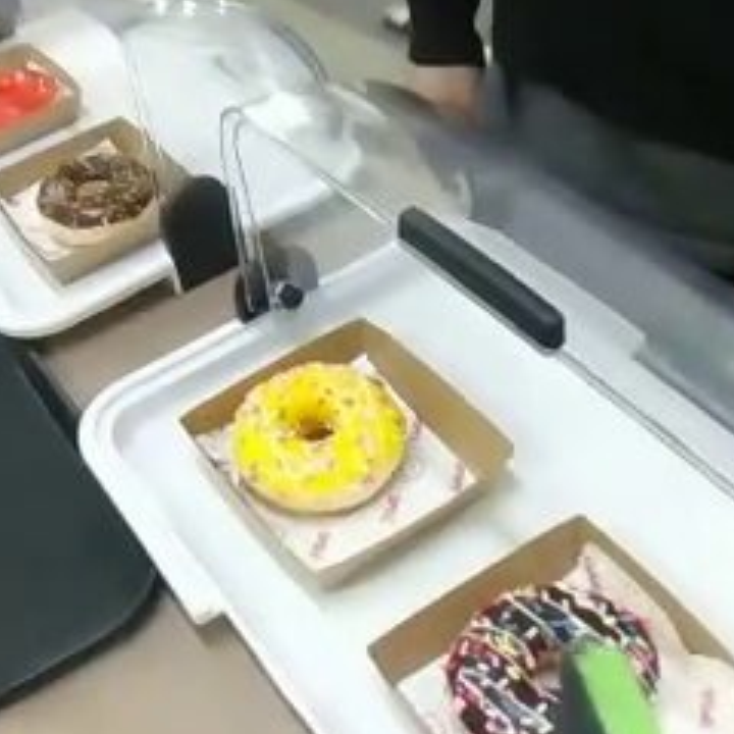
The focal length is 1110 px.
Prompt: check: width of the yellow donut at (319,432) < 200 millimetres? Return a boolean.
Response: true

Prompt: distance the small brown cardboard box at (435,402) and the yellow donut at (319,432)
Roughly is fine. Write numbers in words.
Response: sixty-seven millimetres

